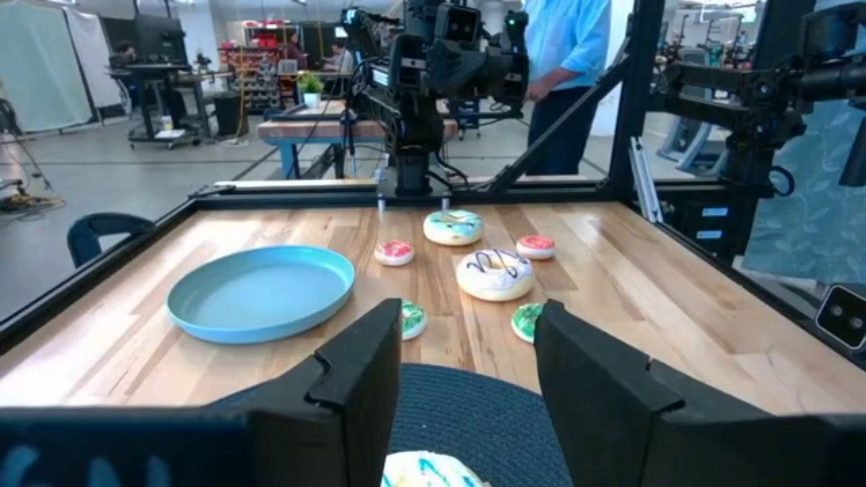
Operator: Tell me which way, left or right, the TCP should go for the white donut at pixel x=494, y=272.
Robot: right
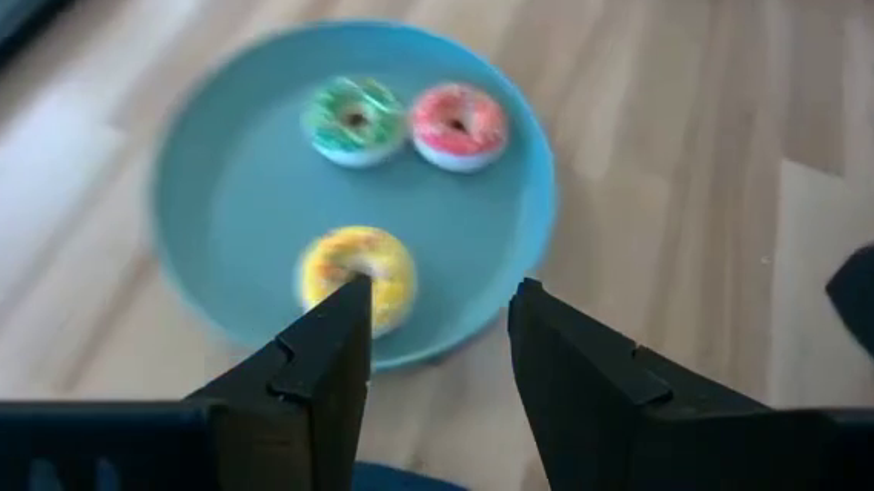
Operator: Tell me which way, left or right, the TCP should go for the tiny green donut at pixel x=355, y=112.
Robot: left
